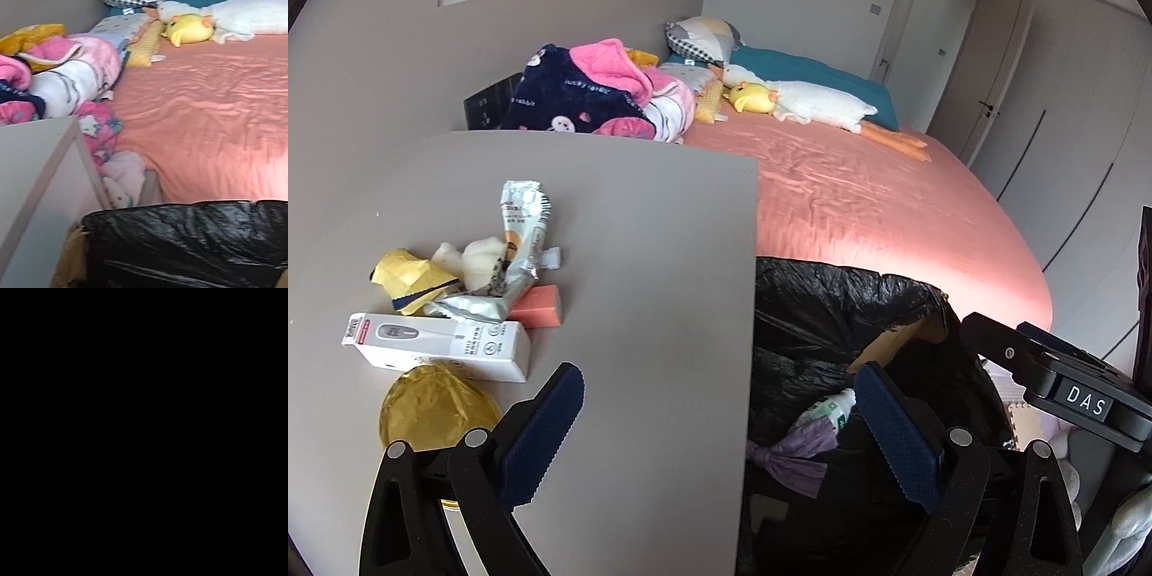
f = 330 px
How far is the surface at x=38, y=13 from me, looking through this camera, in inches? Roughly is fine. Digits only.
46
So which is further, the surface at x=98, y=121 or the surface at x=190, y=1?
surface at x=190, y=1
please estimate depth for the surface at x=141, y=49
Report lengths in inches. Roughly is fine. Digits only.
51
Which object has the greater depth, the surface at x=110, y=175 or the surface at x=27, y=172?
surface at x=110, y=175
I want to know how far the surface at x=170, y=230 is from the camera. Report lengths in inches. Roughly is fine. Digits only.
14
